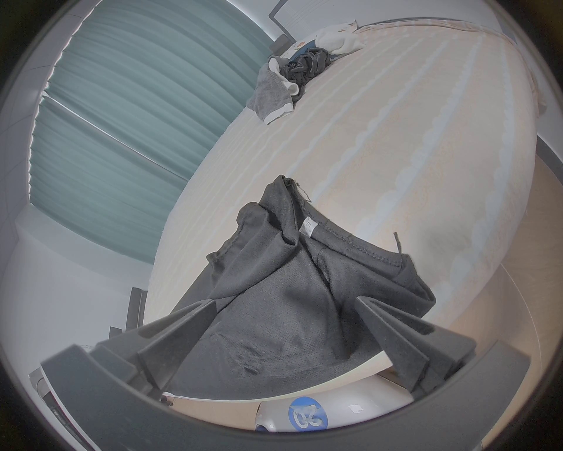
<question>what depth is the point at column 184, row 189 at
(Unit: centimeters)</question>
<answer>I'd say 117.6 centimeters.</answer>
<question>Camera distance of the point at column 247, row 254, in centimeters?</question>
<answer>Looks like 18.0 centimeters.</answer>
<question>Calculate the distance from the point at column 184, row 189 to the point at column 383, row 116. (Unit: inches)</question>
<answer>Around 56.2 inches.</answer>
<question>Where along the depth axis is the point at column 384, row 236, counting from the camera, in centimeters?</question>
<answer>10.5 centimeters, roughly.</answer>
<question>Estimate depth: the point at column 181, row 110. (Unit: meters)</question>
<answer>1.055 meters from the camera.</answer>
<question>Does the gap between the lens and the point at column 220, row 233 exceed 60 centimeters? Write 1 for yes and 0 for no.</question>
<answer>0</answer>
